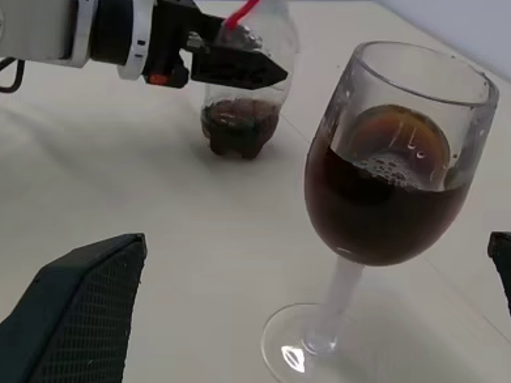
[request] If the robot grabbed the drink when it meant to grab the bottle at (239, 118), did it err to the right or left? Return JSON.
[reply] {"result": "right"}
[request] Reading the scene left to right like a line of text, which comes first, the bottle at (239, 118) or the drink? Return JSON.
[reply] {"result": "the bottle"}
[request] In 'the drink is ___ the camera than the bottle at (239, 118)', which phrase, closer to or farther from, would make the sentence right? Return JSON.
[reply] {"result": "closer to"}
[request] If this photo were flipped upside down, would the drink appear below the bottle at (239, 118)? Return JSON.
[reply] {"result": "no"}
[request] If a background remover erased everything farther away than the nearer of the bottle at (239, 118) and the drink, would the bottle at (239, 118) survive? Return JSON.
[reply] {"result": "no"}
